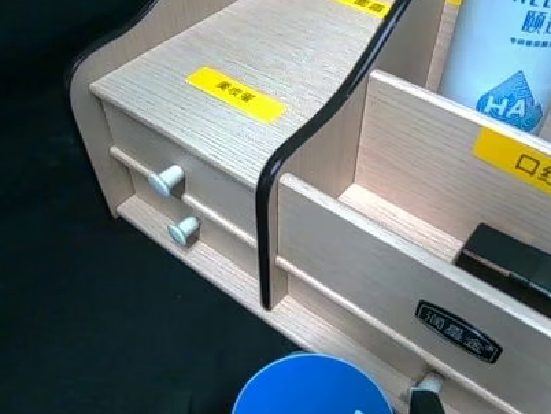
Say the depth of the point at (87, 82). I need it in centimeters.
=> 24.6 cm
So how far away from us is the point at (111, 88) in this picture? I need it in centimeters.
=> 24.5 cm
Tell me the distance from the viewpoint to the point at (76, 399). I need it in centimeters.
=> 23.0 cm
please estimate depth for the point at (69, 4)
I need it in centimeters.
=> 46.7 cm
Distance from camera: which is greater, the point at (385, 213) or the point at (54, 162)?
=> the point at (54, 162)
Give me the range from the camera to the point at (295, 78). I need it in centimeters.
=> 25.0 cm
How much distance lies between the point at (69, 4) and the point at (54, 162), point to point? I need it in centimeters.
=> 20.1 cm
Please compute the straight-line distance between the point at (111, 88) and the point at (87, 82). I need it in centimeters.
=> 1.2 cm
